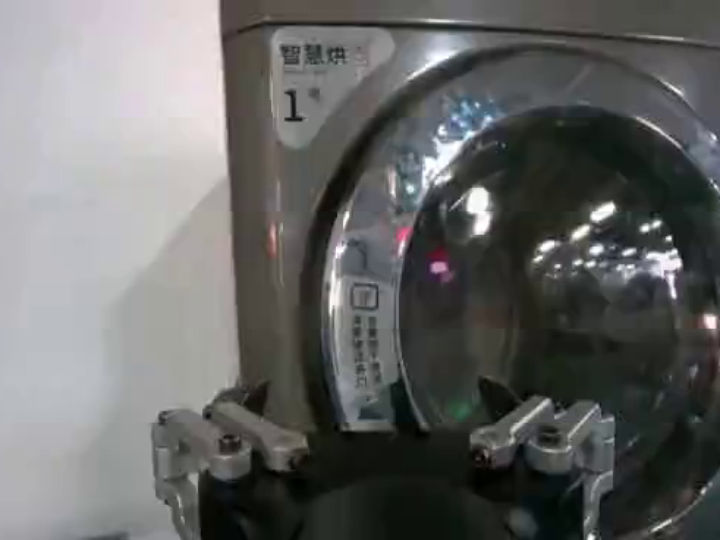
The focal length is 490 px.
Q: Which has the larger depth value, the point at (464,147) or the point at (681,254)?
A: the point at (681,254)
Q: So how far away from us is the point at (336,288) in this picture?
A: 44.5 cm
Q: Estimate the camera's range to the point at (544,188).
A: 53.5 cm
